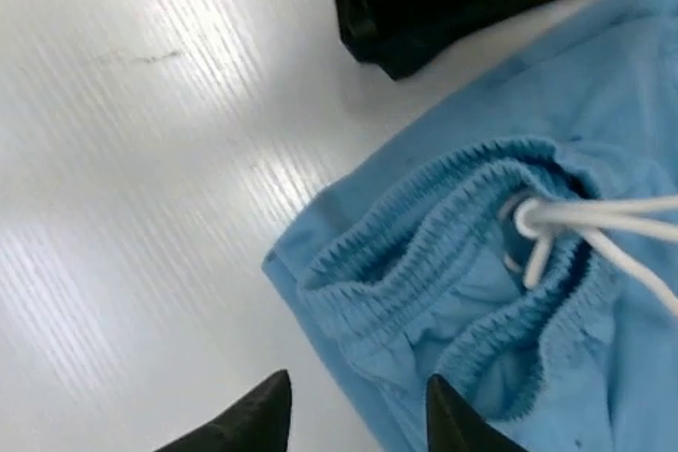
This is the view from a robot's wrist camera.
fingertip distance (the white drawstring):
6.1 in
